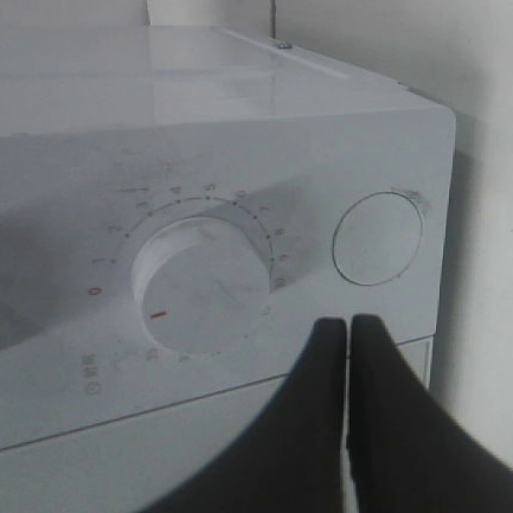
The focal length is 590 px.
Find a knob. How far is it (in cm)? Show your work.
Location: (199, 273)
Edge pixels: (176, 223), (227, 349)
Size in pixels = √((227 − 176)² + (349 − 223)²) = 136 px
True size ≈ 3.9 cm
Depth = focal length × true size / size in pixels = 590 × 3.9 / 136 = 16.9 cm
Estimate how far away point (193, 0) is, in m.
0.607
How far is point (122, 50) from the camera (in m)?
0.291
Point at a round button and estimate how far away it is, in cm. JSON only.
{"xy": [379, 233], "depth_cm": 20.3}
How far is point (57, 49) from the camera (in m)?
0.285
